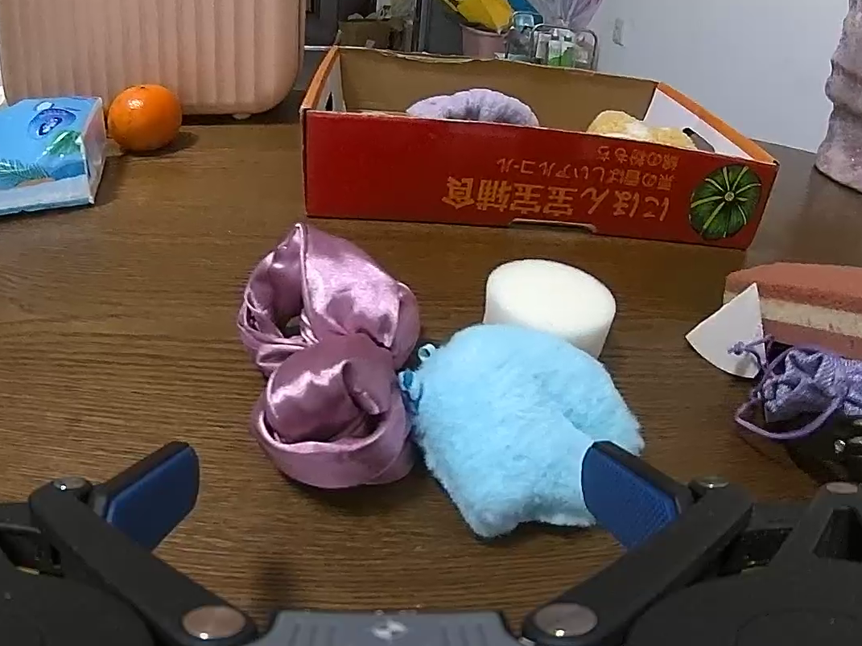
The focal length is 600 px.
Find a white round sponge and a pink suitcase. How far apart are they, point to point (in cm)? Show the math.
White round sponge: at (549, 305), depth: about 25.4 cm
Pink suitcase: at (154, 3), depth: about 45.4 cm
Gap in the image plane: about 38.0 cm
Depth gap = 45.4 - 25.4 = 20.0 cm
Straight-line distance = sqrt(gap in the image plane^2 + depth gap^2) = sqrt(38.0^2 + 20.0^2) = 42.9 cm
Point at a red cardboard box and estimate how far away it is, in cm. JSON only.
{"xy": [525, 192], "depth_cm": 36.7}
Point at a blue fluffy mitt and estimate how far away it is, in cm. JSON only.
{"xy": [517, 417], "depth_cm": 19.2}
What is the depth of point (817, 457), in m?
0.206
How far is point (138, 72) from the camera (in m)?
0.488
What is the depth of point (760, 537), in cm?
7.9
